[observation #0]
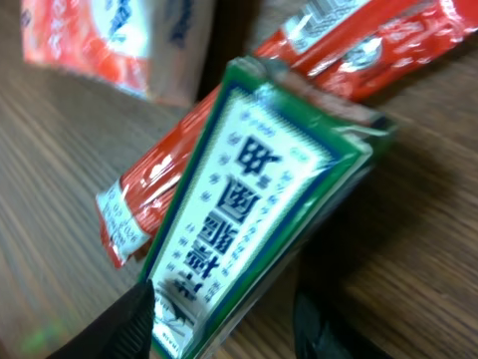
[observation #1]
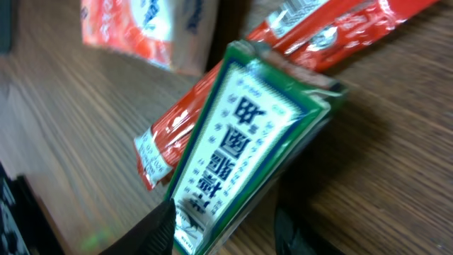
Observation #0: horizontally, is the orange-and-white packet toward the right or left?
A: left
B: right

A

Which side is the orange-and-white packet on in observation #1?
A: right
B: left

B

